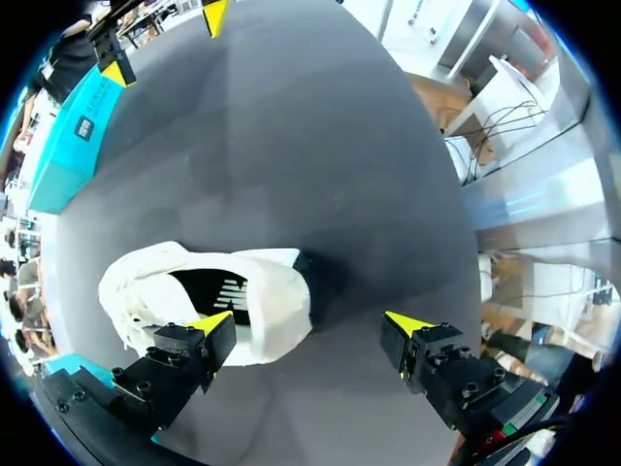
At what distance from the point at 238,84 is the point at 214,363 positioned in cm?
34.7

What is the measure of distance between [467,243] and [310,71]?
337 millimetres

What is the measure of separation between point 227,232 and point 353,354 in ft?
0.650

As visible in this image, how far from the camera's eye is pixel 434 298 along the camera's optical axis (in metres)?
0.205

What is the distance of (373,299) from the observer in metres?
0.208

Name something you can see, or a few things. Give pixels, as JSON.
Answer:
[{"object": "dark insole", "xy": [210, 292]}]

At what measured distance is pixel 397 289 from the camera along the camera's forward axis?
208 mm

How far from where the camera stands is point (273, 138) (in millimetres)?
229

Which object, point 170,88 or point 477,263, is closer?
point 477,263

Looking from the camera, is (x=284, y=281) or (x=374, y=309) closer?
(x=284, y=281)

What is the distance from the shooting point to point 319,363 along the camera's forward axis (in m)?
0.201

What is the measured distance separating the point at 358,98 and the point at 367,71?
7.8 cm

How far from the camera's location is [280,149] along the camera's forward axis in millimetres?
227

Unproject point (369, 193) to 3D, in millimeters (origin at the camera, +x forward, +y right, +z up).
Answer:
(220, 67, 49)

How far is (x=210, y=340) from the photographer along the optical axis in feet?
0.233

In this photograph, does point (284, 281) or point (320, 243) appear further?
point (320, 243)

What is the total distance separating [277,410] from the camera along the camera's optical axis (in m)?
0.193

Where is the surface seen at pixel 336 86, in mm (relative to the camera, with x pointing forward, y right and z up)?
(237, 39, 218)
